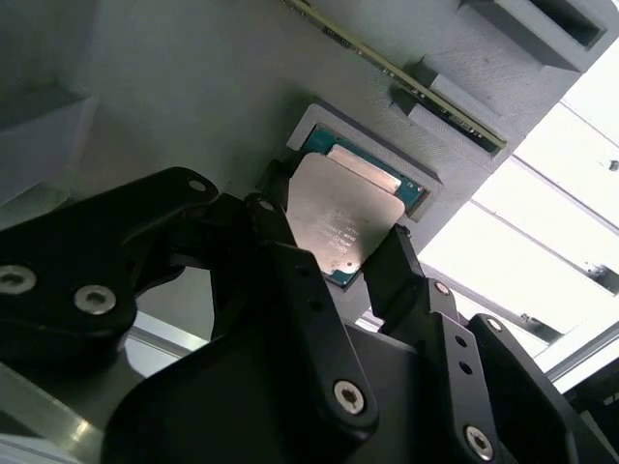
Estimate depth: the cpu located at (338, 198). (Unit: centimetres)

about 13.7 cm

Estimate depth: point (292, 191). (Unit: centimetres)

about 13.6 cm

Estimate depth: point (324, 132). (Unit: centimetres)

about 13.3 cm

Estimate depth: point (187, 185). (Unit: centimetres)

about 10.3 cm

Estimate depth: point (552, 395). (Unit: centimetres)

about 8.9 cm

Estimate depth: point (410, 44). (Unit: centimetres)

about 12.7 cm

